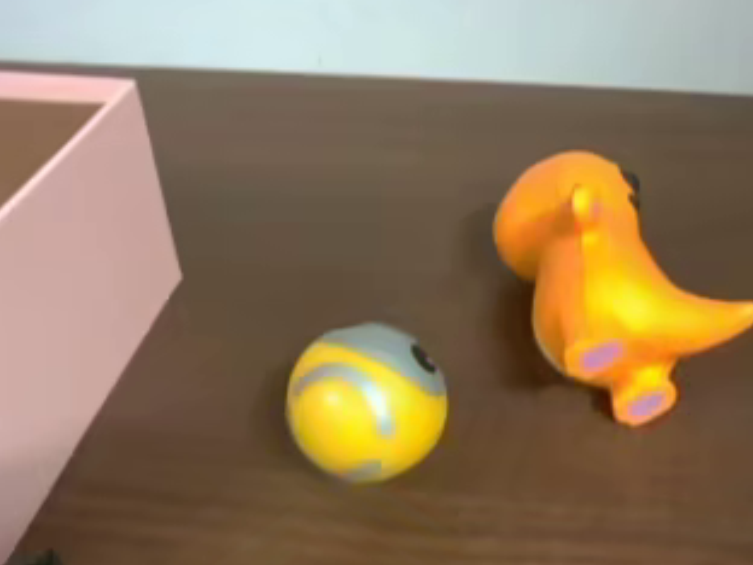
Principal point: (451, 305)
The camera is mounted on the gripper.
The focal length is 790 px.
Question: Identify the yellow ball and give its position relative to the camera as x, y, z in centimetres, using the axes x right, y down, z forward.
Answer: -3.0, 2.8, 27.8

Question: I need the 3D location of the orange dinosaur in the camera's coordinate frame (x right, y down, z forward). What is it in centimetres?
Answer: 6.5, 0.5, 30.7

